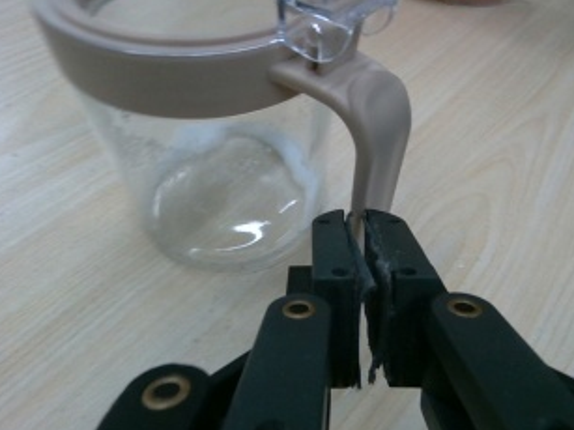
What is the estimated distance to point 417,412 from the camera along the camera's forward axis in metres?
0.128

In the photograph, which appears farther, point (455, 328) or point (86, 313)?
point (86, 313)

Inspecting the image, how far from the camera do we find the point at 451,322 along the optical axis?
0.209ft

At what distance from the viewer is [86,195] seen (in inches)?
7.02

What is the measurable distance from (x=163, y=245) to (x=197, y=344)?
42mm

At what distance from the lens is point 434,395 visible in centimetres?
6.9

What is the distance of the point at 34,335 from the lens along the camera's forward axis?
143mm

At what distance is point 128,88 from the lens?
3.22 inches

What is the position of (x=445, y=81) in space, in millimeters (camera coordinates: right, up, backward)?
(96, 80, -235)

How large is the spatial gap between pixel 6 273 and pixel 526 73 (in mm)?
291

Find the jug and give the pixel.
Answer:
[208,167]

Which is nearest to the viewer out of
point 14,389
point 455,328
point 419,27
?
point 455,328

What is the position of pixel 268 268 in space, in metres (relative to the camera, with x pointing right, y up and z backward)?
(-0.007, -0.021, -0.159)

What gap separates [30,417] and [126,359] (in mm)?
29

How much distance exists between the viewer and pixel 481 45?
0.262m

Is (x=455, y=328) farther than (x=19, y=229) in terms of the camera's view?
No

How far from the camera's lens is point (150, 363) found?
137mm

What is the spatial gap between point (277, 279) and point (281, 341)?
0.094 m
